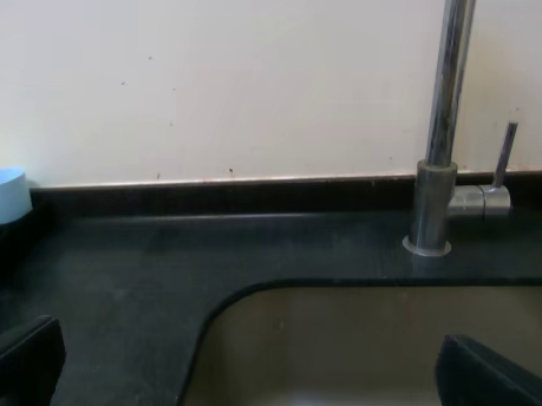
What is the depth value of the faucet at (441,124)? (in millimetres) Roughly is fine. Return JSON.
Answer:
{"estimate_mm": 369}
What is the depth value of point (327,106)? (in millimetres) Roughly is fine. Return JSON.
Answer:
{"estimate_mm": 463}
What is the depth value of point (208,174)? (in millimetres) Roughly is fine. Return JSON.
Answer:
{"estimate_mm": 507}
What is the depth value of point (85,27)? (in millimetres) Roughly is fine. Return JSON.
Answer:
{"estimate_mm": 437}
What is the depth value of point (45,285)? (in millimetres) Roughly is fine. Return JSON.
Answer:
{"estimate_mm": 402}
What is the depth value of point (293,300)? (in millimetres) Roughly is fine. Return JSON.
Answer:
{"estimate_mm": 387}
